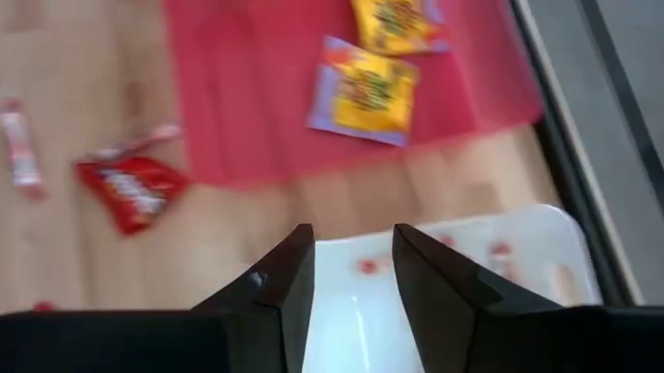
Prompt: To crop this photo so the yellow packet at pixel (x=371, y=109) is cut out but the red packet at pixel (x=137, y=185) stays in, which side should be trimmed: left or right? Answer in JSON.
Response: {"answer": "right"}

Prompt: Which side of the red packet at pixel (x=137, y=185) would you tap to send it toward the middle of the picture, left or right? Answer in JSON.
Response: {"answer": "left"}

